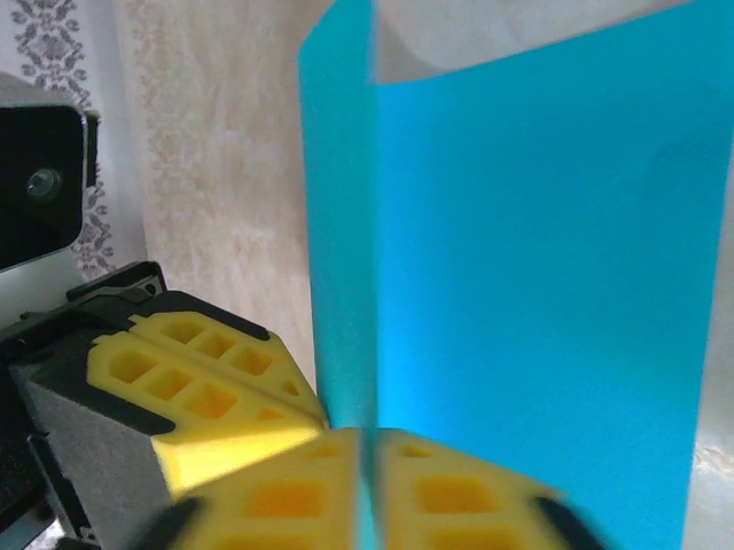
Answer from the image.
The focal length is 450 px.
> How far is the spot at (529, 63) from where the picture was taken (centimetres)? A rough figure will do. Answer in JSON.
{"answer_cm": 11}
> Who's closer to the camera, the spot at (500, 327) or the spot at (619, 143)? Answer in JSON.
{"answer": "spot at (619, 143)"}
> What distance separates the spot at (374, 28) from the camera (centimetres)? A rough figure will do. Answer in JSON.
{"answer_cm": 16}
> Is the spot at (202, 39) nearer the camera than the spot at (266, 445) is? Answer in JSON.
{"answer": false}
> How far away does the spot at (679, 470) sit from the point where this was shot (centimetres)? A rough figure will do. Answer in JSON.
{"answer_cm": 10}
